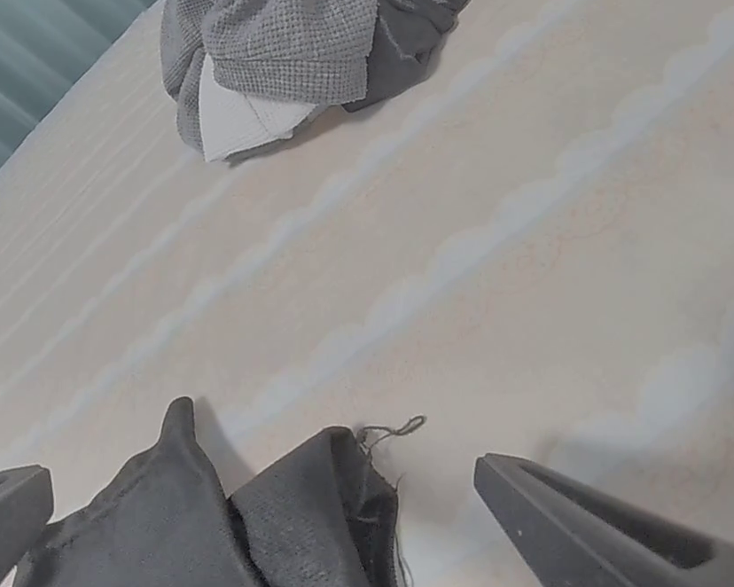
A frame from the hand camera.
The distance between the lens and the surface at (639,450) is 0.114 m.
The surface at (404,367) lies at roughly 0.158 m from the camera.
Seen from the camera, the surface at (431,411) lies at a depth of 0.147 m.
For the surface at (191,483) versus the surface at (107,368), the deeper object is the surface at (107,368).
